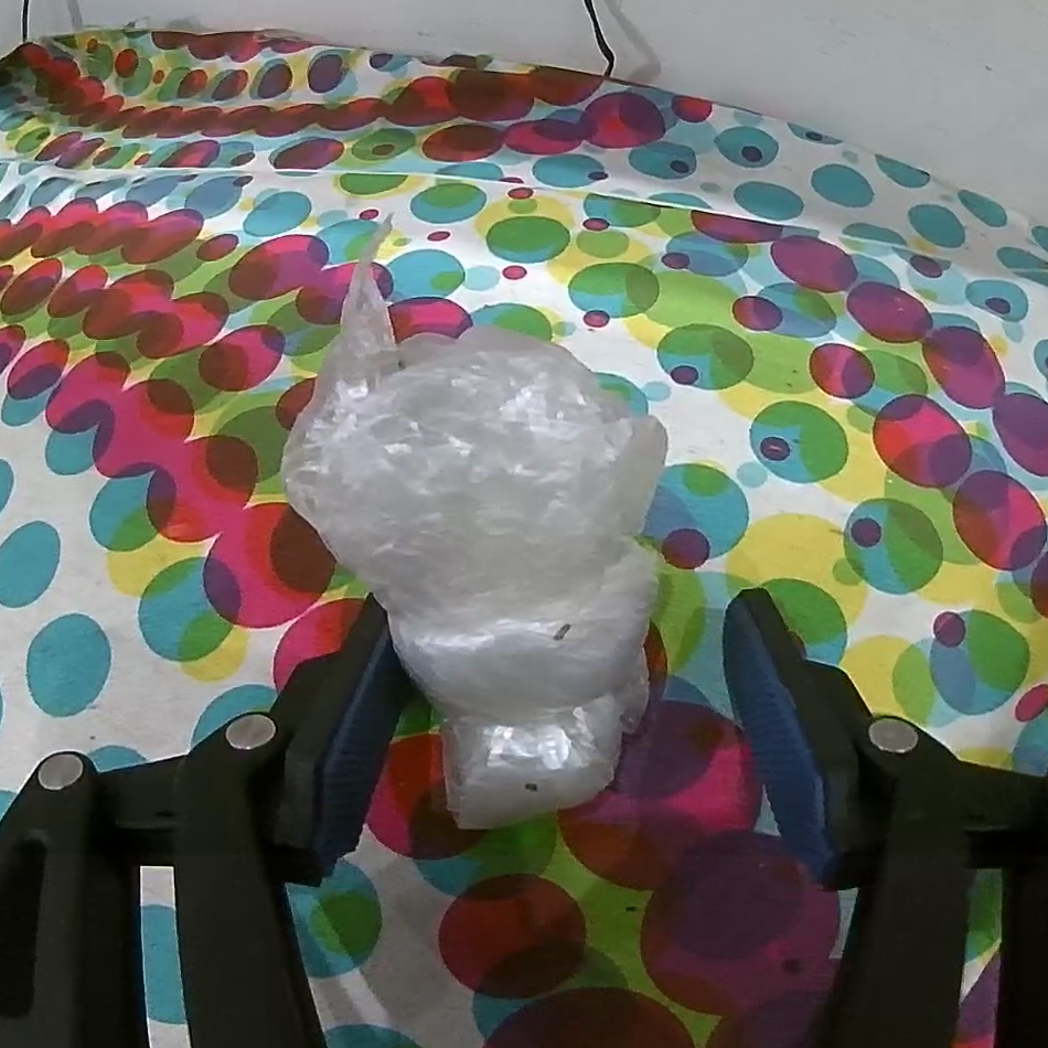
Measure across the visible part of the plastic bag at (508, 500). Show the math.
Physical size ≈ 4.7 cm
Endpoints: (360, 578), (657, 423)
Apparent size = sqrt((657 - 360)^2 + (578 - 423)^2) = 335 px
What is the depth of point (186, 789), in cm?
6.1
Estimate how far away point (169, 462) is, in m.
0.15
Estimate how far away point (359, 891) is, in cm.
9.3
